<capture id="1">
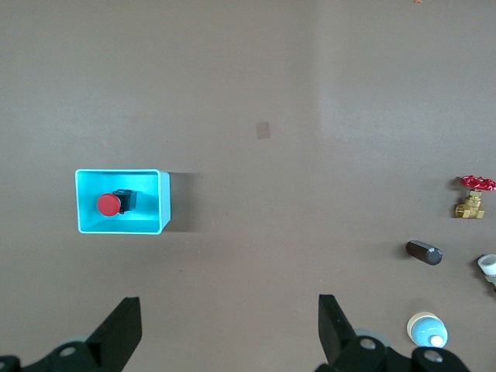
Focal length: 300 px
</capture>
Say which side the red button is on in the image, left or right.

Left.

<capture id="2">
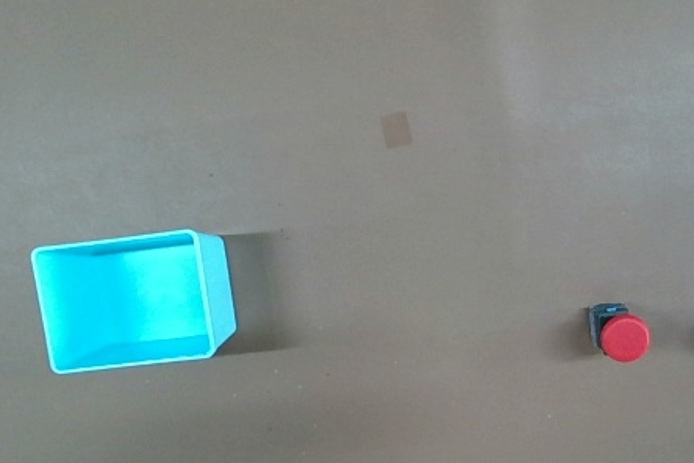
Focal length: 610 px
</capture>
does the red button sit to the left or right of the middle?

Right.

